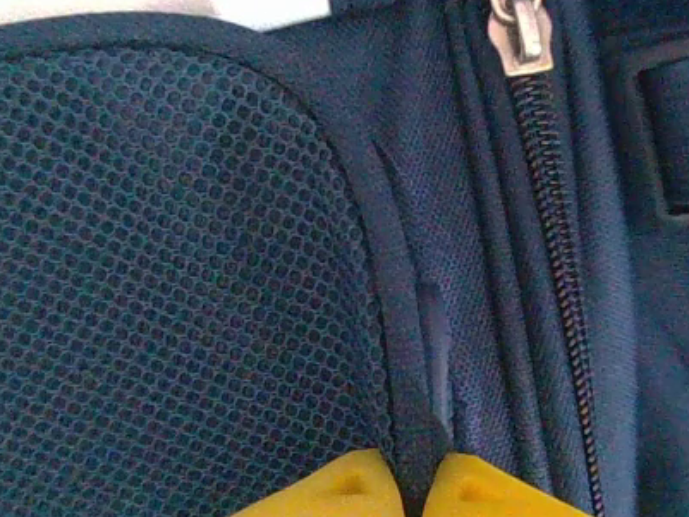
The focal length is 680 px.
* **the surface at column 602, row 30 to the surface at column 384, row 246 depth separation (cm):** 2.1
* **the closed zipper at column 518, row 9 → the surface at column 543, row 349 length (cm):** 5.7
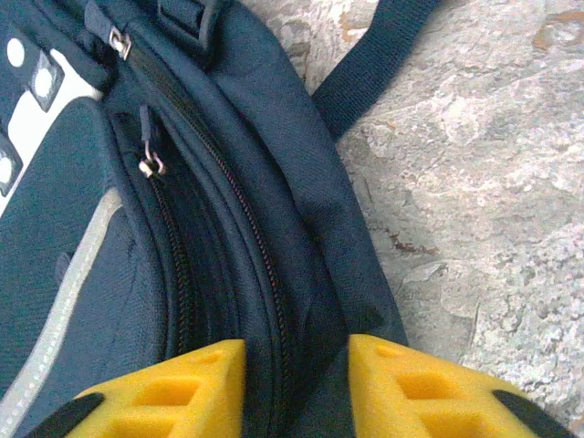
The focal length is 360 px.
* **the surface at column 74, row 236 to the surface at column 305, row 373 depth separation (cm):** 3.1
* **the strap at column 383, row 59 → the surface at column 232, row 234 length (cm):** 8.8
